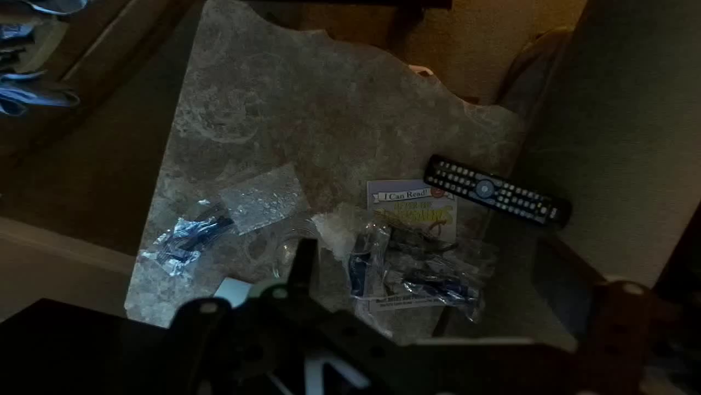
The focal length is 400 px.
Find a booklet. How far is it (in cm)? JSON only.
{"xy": [415, 199], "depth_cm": 67.4}
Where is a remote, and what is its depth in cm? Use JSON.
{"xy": [497, 191], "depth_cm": 58.3}
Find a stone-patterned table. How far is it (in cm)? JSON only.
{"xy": [329, 121], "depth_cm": 64.2}
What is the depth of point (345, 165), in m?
0.660
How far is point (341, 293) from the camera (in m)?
0.711
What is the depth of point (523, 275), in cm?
59.3
